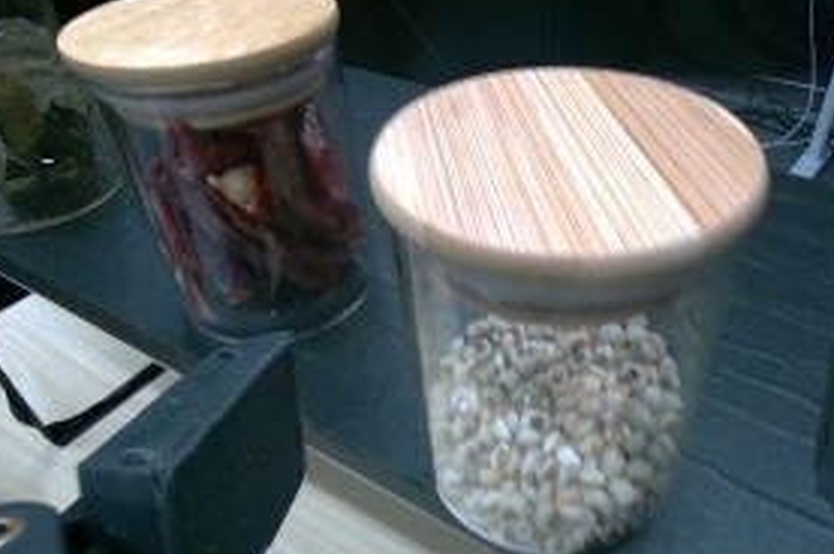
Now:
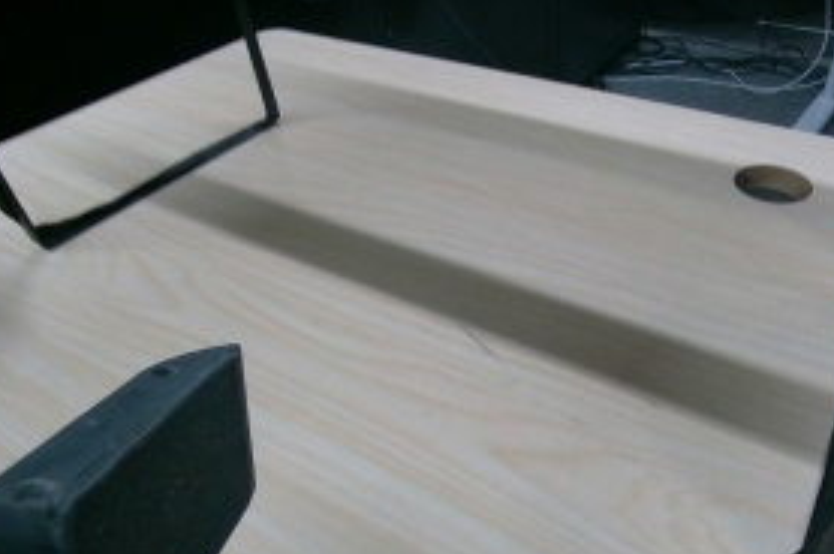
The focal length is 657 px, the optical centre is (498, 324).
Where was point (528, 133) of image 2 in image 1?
hidden
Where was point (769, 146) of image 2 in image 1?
hidden
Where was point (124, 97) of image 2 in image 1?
hidden
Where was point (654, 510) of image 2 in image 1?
out of view
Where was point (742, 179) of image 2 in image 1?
hidden
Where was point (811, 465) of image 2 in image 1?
out of view
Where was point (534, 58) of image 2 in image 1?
hidden
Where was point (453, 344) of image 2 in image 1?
out of view
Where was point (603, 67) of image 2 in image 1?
hidden
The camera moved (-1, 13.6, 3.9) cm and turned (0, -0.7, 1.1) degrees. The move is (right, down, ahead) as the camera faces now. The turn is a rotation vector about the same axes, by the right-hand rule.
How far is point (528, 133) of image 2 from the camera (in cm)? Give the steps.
Same point in image 1: hidden, so can't triangulate
Estimated depth: about 49.5 cm
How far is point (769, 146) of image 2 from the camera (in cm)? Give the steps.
Same point in image 1: hidden, so can't triangulate
Estimated depth: about 46.8 cm
